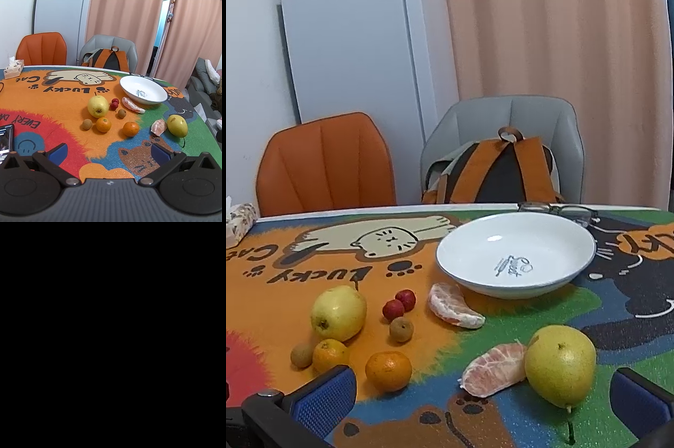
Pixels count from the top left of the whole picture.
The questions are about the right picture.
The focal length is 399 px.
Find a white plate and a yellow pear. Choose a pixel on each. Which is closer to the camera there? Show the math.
White plate: at (464, 264), depth ≈ 53.2 cm
Yellow pear: at (560, 366), depth ≈ 30.7 cm
Comparison: 30.7 < 53.2
Answer: yellow pear
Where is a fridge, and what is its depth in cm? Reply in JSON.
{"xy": [368, 39], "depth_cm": 115.1}
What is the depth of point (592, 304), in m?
0.454
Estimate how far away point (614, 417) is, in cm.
31.3
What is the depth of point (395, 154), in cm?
134.6
